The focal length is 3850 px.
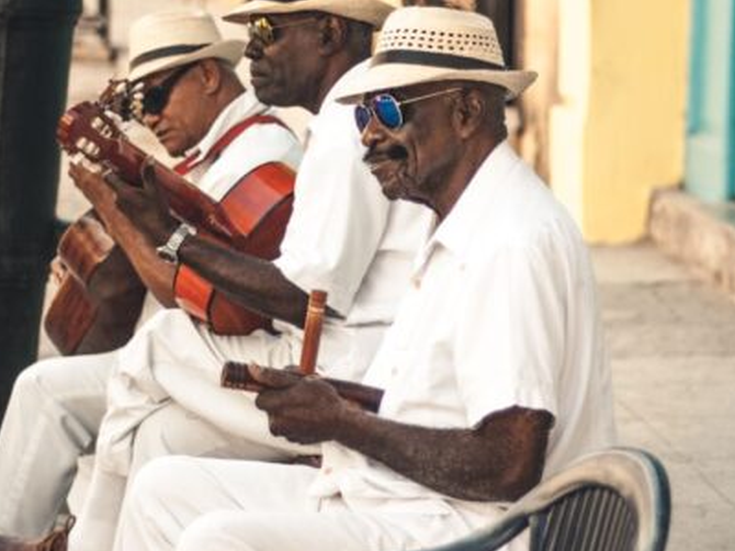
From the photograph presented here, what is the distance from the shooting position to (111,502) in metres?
8.10

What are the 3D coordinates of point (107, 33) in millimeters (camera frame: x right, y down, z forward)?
(-2211, -2055, 32711)

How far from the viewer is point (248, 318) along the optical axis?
7850 mm

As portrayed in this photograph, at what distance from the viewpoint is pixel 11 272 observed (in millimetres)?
10541

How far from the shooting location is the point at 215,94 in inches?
345

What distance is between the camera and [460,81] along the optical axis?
21.4 feet

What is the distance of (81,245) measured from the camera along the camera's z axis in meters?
8.90

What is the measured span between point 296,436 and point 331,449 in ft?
0.24

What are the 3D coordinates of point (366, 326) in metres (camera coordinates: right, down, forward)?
(0.00, 0.10, 7.65)

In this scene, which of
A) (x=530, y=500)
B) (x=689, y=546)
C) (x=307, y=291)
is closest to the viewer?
(x=530, y=500)

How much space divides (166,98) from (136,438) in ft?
3.48

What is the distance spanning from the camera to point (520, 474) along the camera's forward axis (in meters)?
6.06

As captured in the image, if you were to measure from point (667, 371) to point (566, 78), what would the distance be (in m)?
4.43

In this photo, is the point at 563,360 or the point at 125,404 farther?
the point at 125,404

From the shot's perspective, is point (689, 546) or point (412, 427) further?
point (689, 546)

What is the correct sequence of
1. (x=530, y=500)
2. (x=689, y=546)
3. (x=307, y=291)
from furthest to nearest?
(x=689, y=546)
(x=307, y=291)
(x=530, y=500)

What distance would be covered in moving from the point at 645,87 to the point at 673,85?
0.11m

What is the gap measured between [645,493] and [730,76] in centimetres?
979

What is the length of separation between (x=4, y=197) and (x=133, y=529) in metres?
3.66

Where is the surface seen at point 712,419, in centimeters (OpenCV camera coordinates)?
(99, 42, 1113)

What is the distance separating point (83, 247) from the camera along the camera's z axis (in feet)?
29.2

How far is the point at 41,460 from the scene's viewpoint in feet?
28.6

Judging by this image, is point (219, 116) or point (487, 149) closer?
point (487, 149)
